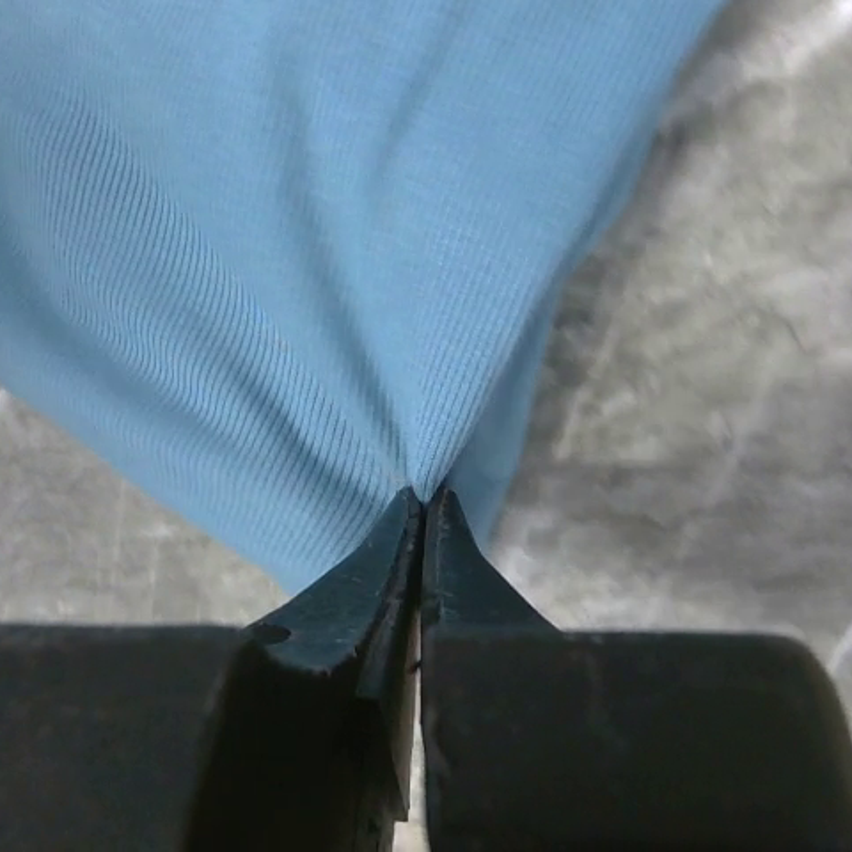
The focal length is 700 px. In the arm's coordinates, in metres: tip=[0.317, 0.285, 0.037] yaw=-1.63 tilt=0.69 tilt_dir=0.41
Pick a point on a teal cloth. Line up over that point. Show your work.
Teal cloth: pixel (263, 240)
Where the gripper would land: (463, 476)
Gap right in the picture ~ -0.048 m
Gap up in the picture ~ 0.055 m
Picture right, in the arm's axes = (cos(yaw), sin(yaw)) = (cos(-1.63), sin(-1.63)) = (-0.059, -0.998)
Picture up, in the arm's axes = (-sin(yaw), cos(yaw)) = (0.998, -0.059)
Move = gap right * picture right + gap up * picture up = -0.048 * (-0.059, -0.998) + 0.055 * (0.998, -0.059) = (0.058, 0.045) m
Goal = tip + move = (0.317, 0.285) + (0.058, 0.045) = (0.375, 0.330) m
Distance to move = sqrt(0.058**2 + 0.045**2) = 0.073 m
Lined up before moving (within 0.02 m)? 0.073 >= 0.02, so no
